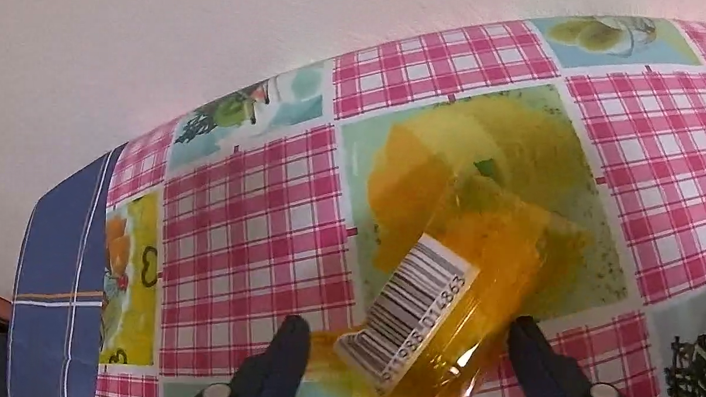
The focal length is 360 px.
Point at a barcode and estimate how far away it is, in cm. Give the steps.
Pixel: (432, 277)
Endpoints: (360, 370), (455, 253)
Span in the image = √((455 − 360)² + (370 − 253)²) = 151 px
True span ≈ 4.5 cm
Depth = focal length × true span / span in the image = 360 × 4.5 / 151 = 10.7 cm
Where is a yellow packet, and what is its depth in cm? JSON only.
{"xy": [409, 369], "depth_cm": 9.8}
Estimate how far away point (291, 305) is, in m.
0.159
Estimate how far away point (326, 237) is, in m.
0.166
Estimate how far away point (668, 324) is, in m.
0.124
